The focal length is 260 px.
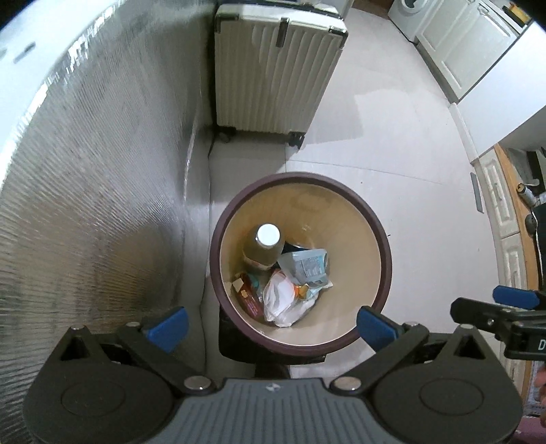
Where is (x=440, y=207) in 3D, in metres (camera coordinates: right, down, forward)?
(0.794, -0.196, 0.999)

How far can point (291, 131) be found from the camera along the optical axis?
87.6 cm

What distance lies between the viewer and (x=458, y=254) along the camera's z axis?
95.7 centimetres

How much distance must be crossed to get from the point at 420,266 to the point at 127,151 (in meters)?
1.04

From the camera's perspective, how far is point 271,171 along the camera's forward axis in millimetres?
908

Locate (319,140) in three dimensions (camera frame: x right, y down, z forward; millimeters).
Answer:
(196, -449, 971)

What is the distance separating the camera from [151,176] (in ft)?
0.89

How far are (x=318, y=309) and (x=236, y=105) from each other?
2.216 feet

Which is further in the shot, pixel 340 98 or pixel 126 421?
pixel 340 98

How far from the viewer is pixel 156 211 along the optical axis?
0.30m

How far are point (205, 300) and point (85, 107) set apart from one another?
0.71m

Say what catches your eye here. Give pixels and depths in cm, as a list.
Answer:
- foil-covered wall [85,204]: 13.6 cm
- bin [300,263]: 47.5 cm
- ribbed suitcase [276,68]: 58.4 cm
- white bag [281,302]: 48.0 cm
- capped bottle [264,246]: 36.3 cm

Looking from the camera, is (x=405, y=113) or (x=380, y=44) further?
(x=380, y=44)

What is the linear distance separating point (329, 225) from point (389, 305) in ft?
1.96

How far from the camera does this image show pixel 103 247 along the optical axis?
0.17 m

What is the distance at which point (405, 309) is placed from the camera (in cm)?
86.3

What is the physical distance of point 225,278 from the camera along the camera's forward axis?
0.32m

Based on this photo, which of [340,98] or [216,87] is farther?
[340,98]
